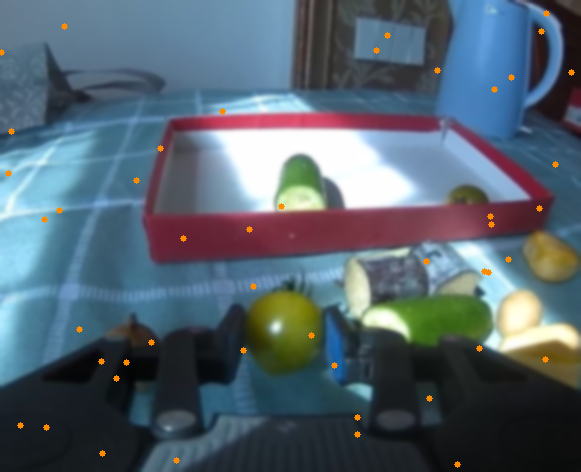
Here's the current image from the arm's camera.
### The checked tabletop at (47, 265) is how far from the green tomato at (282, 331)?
16.2 centimeters

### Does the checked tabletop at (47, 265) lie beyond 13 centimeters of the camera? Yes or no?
yes

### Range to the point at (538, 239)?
23.1 centimeters

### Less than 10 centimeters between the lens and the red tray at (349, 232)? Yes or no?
no

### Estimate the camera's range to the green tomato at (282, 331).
13.5 centimeters

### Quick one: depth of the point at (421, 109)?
59.2 centimeters

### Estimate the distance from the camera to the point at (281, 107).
52.3 centimeters

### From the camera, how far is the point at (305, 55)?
66.8 centimeters

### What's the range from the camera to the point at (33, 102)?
39.2 centimeters

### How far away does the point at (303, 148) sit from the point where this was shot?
36.7 centimeters

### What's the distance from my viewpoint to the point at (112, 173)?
31.3 centimeters

